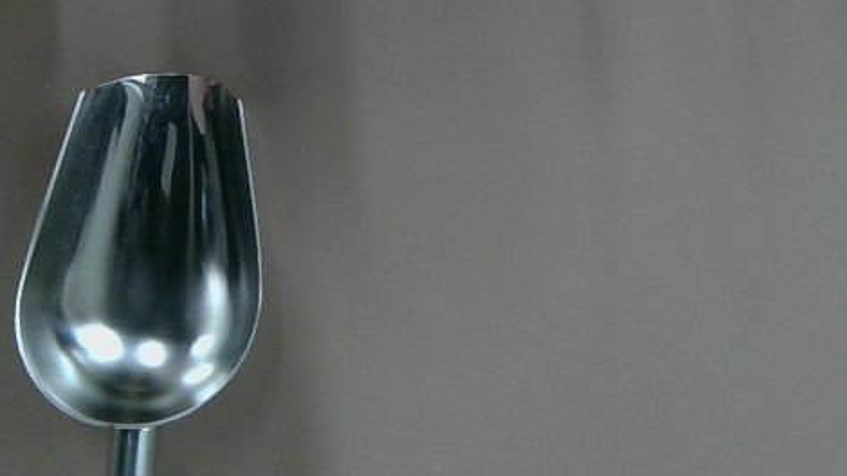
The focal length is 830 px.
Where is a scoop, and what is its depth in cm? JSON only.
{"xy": [139, 292], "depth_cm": 34.7}
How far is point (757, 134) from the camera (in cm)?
38.6
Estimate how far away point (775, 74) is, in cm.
38.8
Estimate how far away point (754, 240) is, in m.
0.383
